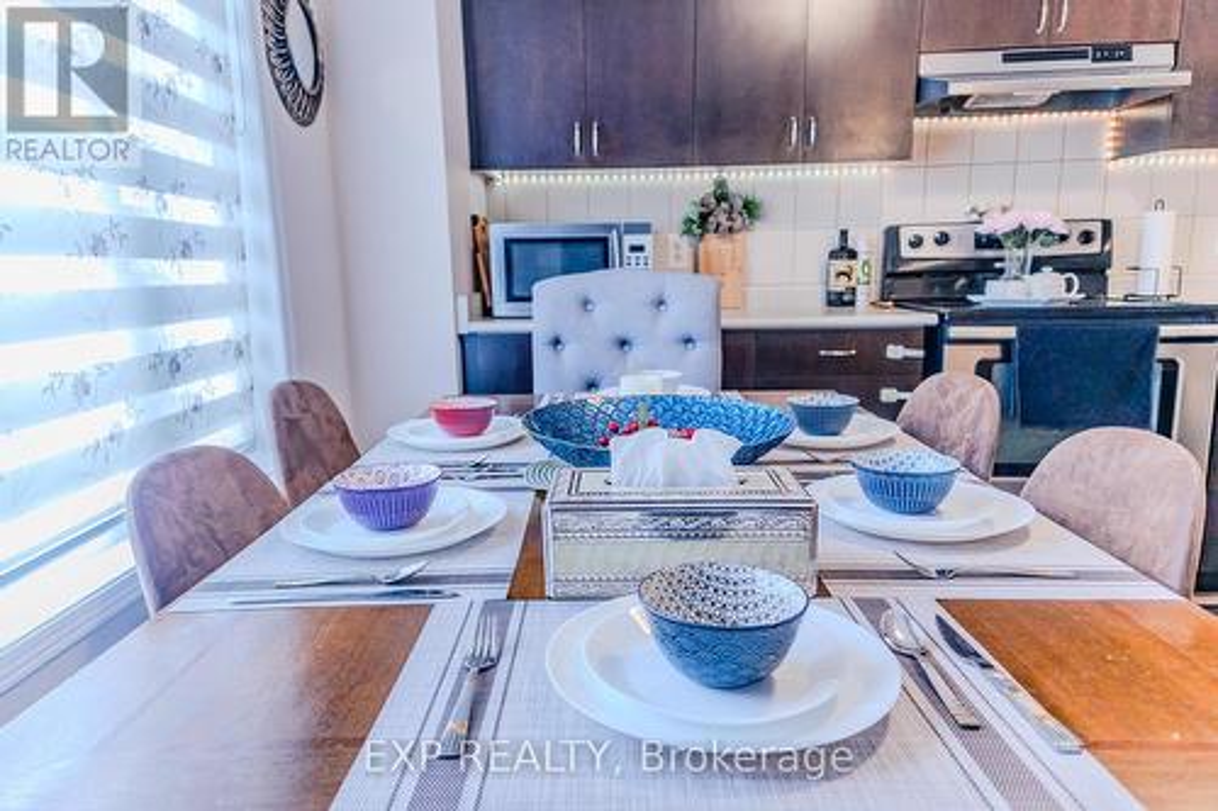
Query: Next: the white dinner plate near column 710, row 734 or the silver fork near column 982, row 571, which is closer to the camera? Reply in plain English.
Result: For the white dinner plate near column 710, row 734 versus the silver fork near column 982, row 571, closer to the camera is the white dinner plate.
Query: Which thing is bigger actually, the blue decorative bowl on table near column 668, row 410 or the mirrored napkin box near column 673, row 529? Reply in plain English.
Result: Comparing the blue decorative bowl on table near column 668, row 410 and the mirrored napkin box near column 673, row 529, the one that measures more along its longest axis is the blue decorative bowl on table.
Query: I'd like the distance from the camera to the mirrored napkin box near column 673, row 529. Give it in m. Reply in plain English.
Result: From the lens, the mirrored napkin box near column 673, row 529 is about 0.867 m away.
